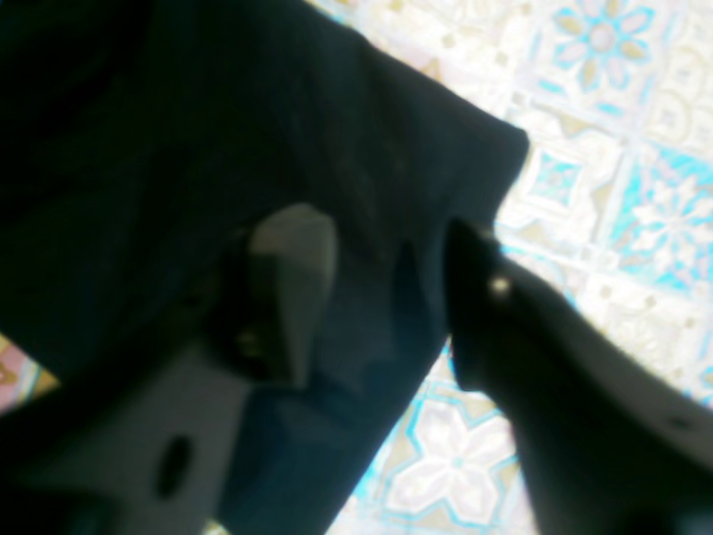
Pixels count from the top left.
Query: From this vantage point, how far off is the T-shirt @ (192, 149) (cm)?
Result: 17.6 cm
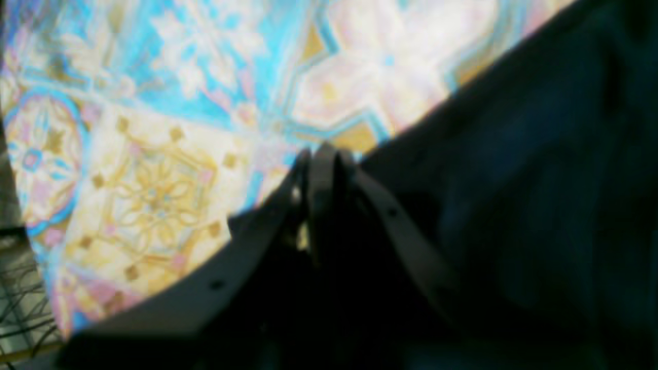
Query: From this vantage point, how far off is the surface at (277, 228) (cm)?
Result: 7.6 cm
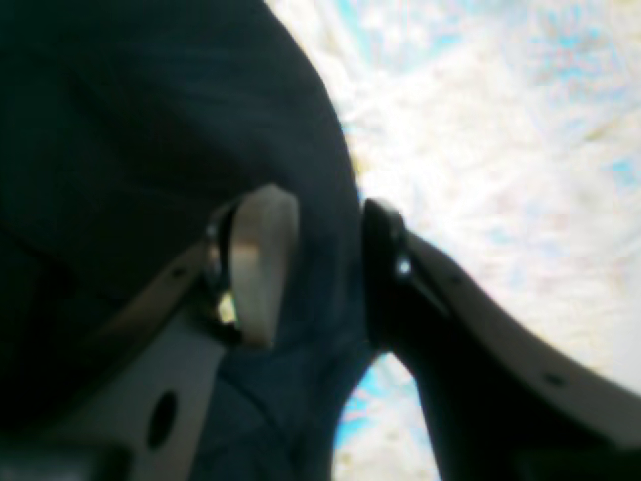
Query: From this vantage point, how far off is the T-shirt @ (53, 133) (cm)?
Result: 19.8 cm
